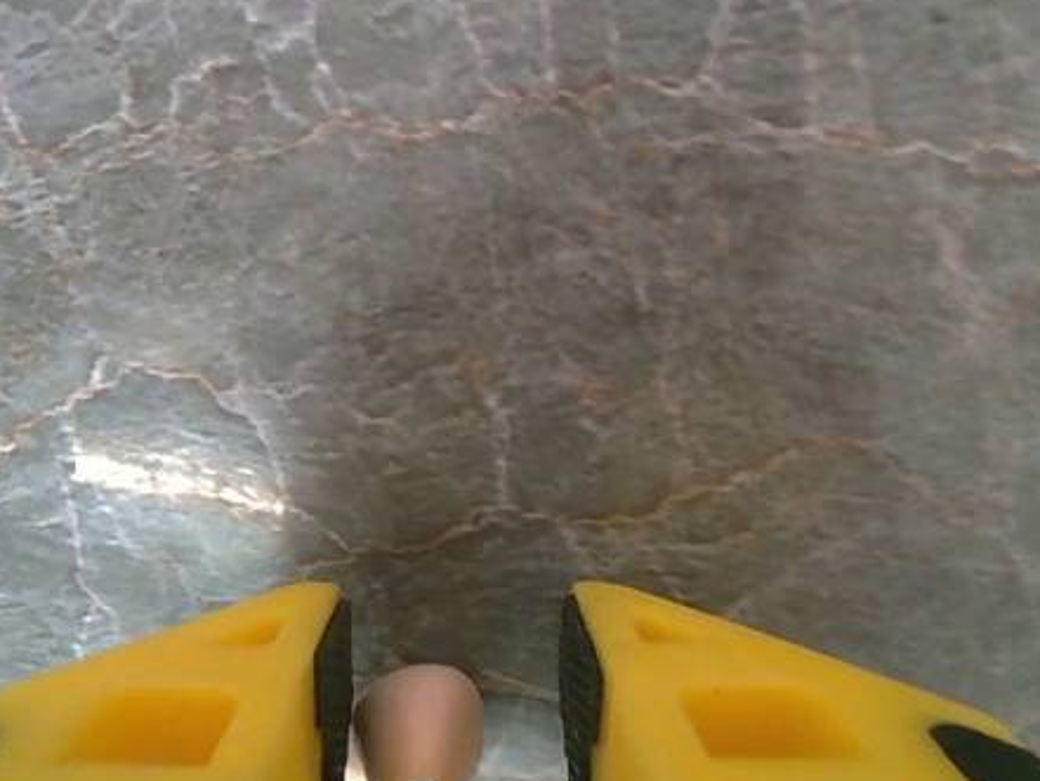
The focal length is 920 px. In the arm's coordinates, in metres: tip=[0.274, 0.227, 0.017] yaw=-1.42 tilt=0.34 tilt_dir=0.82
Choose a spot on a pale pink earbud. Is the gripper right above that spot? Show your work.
Pale pink earbud: pixel (418, 758)
Where the gripper would land: (463, 612)
Gap right in the image: about -0.003 m
Gap up in the image: about -0.011 m
Image right, in the arm's axes = (cos(yaw), sin(yaw)) = (cos(-1.42), sin(-1.42)) = (0.150, -0.989)
Image up, in the arm's axes = (-sin(yaw), cos(yaw)) = (0.989, 0.150)
Move = gap right * image right + gap up * image up = -0.003 * (0.150, -0.989) + (-0.011) * (0.989, 0.150) = (-0.011, 0.001) m
New position = tip + move = (0.274, 0.227) + (-0.011, 0.001) = (0.263, 0.228) m
Length of the move = sqrt((-0.011)^2 + 0.001^2) = 0.011 m
Lined up (within 0.02 m)? 0.011 < 0.02, so yes
